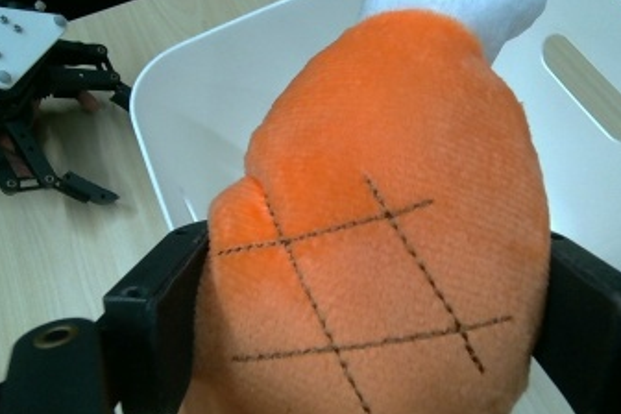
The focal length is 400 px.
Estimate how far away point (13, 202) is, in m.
0.329
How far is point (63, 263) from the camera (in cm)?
30.9
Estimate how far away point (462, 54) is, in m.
0.073
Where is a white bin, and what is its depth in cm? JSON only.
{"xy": [612, 191], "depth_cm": 25.4}
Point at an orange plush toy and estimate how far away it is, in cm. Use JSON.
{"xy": [383, 261], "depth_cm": 6.3}
